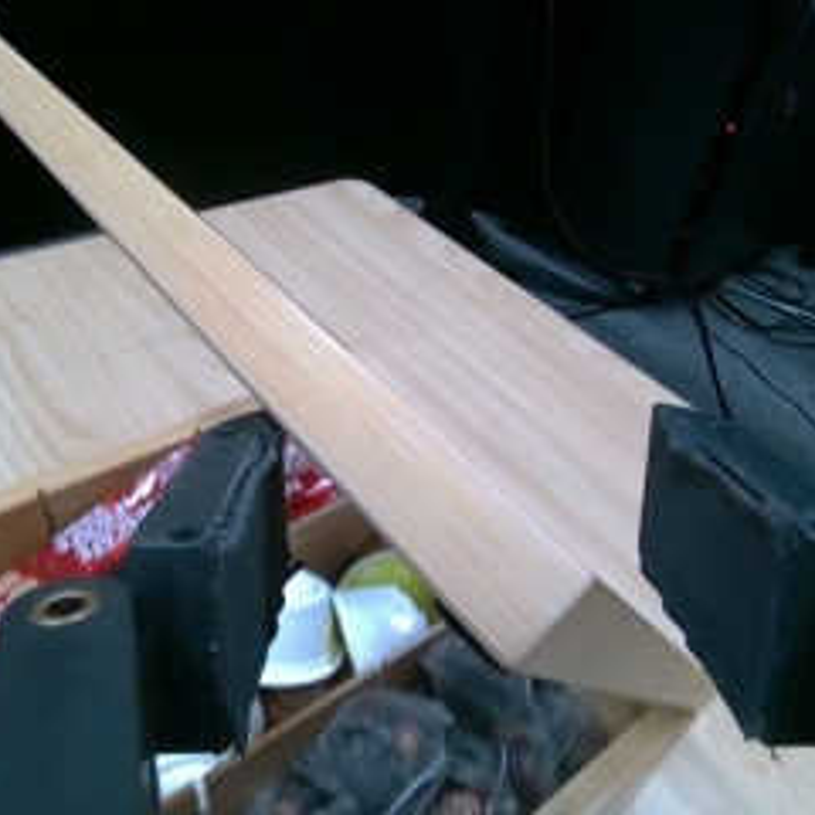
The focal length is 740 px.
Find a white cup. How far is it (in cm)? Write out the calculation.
Position in the image: (307, 653)
Edges: (296, 685), (325, 580)
Apparent size = sqrt((325 - 296)^2 + (685 - 580)^2) = 109 px
Actual size ≈ 3.9 cm
Depth = focal length * actual size / apparent size = 740 * 3.9 / 109 = 26.5 cm
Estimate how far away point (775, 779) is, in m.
0.316
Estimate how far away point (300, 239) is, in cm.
61.4
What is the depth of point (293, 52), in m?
1.407
